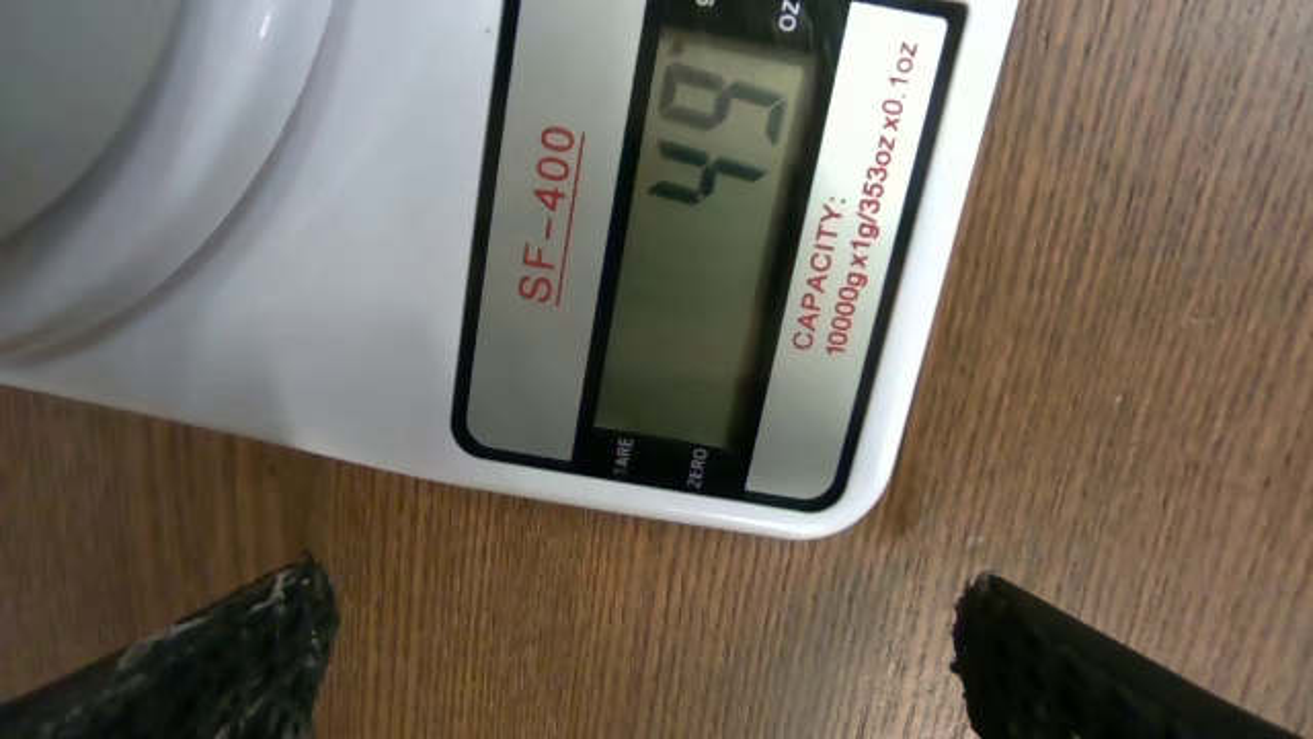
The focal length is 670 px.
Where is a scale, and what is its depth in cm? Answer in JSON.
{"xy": [571, 298], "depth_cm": 8.9}
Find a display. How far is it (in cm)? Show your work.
Location: (731, 85)
Opposite edges: (666, 437), (740, 41)
Apparent size = √((740 − 666)² + (437 − 41)²) = 403 px
True size ≈ 5.2 cm
Distance from the camera = focal length × true size ÷ apparent size = 670 × 5.2 ÷ 403 = 8.6 cm
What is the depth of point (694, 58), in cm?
8.3
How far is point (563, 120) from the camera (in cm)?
8.4
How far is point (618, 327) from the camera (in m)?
0.09
